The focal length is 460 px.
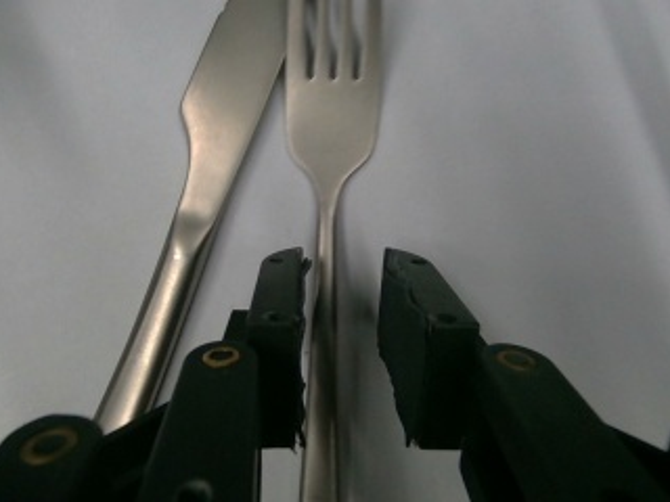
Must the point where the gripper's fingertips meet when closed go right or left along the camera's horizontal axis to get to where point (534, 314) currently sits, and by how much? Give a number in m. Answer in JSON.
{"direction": "right", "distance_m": 0.051}

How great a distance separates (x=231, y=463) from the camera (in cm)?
4.9

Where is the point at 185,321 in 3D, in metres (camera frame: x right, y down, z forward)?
(-0.038, 0.018, 0.112)

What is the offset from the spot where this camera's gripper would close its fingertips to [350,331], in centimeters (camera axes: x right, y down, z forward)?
(0.5, 1.2, 0.4)

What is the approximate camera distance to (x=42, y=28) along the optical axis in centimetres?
11.3

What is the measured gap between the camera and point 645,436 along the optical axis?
0.119 m

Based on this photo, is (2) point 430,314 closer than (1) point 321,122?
Yes

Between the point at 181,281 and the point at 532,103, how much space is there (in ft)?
0.323

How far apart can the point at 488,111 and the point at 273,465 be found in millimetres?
105

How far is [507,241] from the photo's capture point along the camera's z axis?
0.118 meters

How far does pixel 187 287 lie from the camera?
11.0 centimetres

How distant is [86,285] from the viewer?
0.114m

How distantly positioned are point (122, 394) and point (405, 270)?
0.077 metres

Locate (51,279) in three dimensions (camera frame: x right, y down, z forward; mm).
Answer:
(-75, 7, 113)

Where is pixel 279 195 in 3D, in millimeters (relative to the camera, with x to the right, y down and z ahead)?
(-14, -14, 115)

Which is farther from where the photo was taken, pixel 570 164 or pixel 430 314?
pixel 570 164

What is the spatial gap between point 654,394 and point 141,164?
0.464 feet

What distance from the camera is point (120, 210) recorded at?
11.4cm

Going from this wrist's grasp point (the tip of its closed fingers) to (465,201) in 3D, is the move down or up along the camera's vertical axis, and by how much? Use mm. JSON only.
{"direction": "up", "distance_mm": 21}

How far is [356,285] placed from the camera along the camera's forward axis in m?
0.116

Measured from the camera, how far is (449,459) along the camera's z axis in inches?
4.44

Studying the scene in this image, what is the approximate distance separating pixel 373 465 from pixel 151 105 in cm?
10.9

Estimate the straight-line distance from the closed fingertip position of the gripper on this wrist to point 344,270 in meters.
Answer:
0.006

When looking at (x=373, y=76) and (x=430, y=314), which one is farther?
(x=373, y=76)

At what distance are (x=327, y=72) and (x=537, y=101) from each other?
5.3cm
